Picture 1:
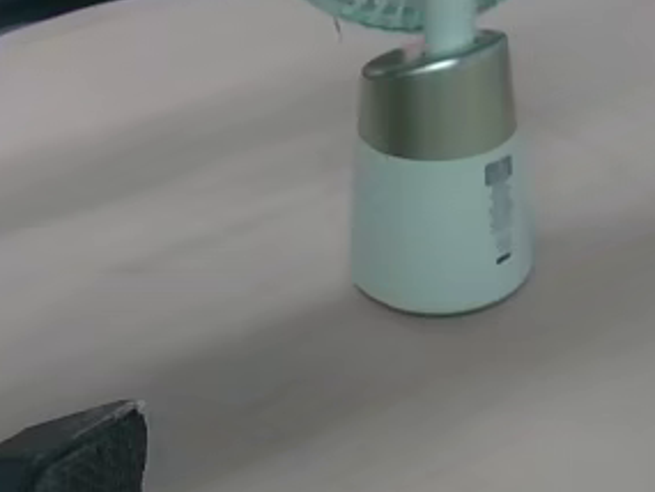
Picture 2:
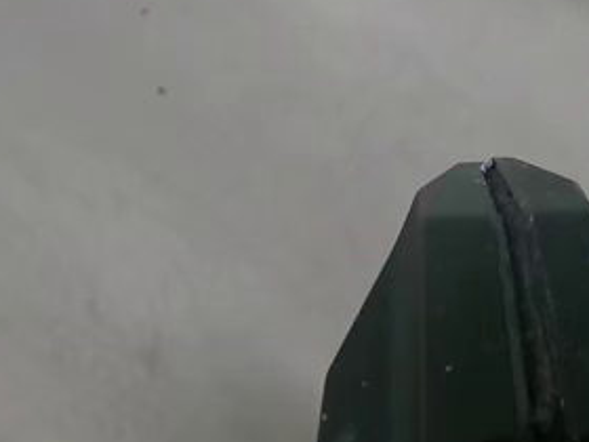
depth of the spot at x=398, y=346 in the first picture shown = 35.0cm
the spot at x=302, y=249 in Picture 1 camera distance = 40.9cm
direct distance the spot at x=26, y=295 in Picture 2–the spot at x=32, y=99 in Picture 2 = 3.9cm
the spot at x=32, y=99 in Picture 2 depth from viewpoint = 15.7cm
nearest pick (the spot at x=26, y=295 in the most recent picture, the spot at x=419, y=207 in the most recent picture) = the spot at x=419, y=207 in the most recent picture
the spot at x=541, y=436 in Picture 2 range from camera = 6.0cm
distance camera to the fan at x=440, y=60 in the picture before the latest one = 32.3cm
